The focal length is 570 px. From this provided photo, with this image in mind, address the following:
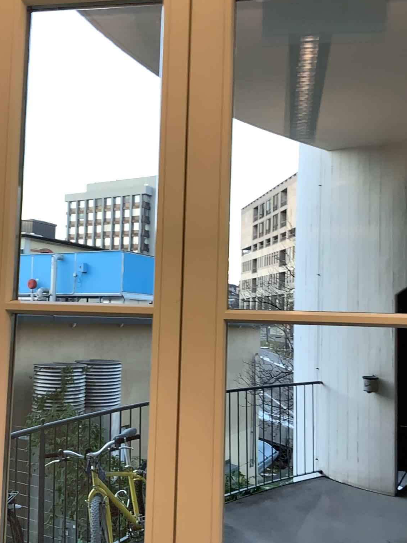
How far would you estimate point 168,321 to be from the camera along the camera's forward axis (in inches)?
51.6

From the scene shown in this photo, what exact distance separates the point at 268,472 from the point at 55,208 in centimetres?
154

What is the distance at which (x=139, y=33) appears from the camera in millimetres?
3409

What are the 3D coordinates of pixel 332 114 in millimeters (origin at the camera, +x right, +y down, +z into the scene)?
(1084, -1316, 4855)

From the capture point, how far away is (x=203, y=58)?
137 centimetres

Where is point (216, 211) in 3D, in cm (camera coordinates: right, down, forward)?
(3, -14, 133)

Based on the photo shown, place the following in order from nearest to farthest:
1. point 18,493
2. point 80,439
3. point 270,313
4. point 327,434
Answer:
point 270,313 < point 18,493 < point 80,439 < point 327,434

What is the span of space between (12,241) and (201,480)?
736 millimetres

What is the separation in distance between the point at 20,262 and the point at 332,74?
117 inches

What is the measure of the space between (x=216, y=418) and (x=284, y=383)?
1476 millimetres

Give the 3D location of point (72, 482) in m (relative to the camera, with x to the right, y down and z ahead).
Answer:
(-0.61, 0.98, 2.63)

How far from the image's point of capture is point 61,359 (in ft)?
8.20

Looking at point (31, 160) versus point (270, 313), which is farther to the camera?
point (31, 160)

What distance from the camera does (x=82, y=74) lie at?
2657mm

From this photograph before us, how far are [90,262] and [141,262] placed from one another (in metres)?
0.66

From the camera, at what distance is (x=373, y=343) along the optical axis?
361 cm

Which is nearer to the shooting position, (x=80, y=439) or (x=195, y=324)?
(x=195, y=324)

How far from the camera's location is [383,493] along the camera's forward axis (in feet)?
12.1

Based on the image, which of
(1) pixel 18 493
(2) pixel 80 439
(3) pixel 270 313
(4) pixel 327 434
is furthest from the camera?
(4) pixel 327 434

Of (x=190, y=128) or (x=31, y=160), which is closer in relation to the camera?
(x=190, y=128)

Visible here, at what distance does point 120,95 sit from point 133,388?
1.74 m

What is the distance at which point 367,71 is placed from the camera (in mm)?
4175

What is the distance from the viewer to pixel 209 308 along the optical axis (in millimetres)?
1309
